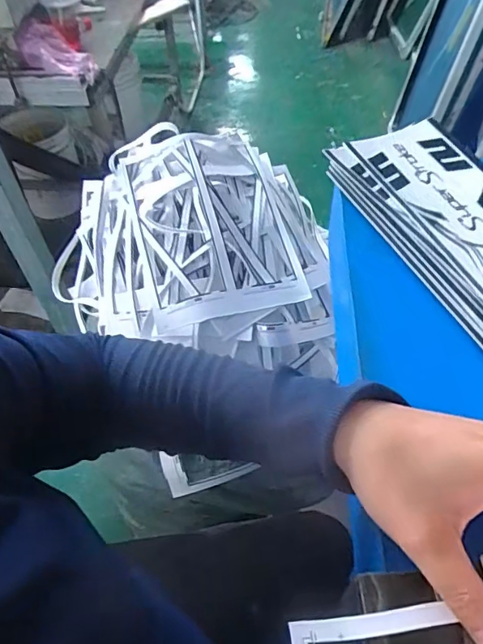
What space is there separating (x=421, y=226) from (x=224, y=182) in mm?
421

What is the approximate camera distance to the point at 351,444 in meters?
0.259

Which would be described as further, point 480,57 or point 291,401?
point 480,57

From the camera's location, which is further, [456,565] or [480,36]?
[480,36]

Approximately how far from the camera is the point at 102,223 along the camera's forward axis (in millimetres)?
834

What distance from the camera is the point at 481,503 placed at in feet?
0.772

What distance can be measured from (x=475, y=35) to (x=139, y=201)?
1.586m

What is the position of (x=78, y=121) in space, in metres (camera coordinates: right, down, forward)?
(-0.715, -0.878, 2.156)

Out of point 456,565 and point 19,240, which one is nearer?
point 456,565

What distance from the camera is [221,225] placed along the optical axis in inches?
30.20

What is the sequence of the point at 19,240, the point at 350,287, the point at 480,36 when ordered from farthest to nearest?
the point at 480,36
the point at 19,240
the point at 350,287

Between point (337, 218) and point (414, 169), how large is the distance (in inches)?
3.32

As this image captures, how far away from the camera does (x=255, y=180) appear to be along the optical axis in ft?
2.700

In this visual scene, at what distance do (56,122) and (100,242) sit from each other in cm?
169.1

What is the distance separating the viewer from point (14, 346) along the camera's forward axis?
1.069ft

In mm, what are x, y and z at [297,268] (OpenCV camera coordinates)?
(87, -83, 771)

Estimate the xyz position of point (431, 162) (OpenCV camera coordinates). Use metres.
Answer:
(0.179, -0.150, 0.463)

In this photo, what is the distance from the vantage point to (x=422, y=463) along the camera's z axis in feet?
0.797

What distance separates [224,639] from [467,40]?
1995 millimetres

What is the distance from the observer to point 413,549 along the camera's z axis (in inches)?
9.16

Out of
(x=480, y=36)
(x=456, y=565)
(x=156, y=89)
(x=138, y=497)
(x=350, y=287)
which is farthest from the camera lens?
(x=156, y=89)

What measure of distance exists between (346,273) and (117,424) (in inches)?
12.02

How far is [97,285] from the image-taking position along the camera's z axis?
86.7 cm
